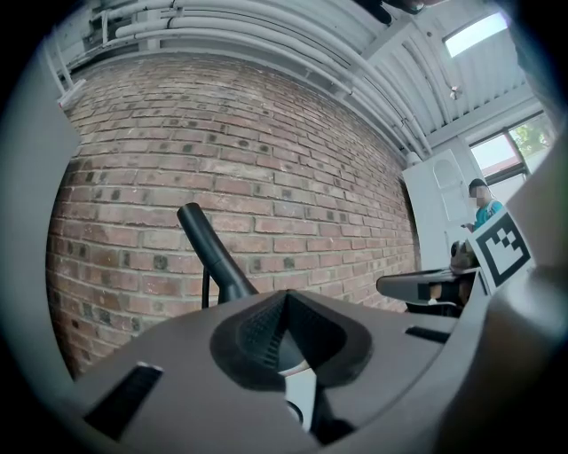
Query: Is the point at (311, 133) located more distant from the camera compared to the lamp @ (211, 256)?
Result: yes
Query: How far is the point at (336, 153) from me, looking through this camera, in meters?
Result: roughly 0.66 meters
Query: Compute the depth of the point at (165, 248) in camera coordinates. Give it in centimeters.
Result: roughly 27 centimeters
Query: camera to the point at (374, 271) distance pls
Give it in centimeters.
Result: roughly 62 centimeters
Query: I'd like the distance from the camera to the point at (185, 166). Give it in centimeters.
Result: roughly 33 centimeters
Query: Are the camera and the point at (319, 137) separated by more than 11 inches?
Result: yes
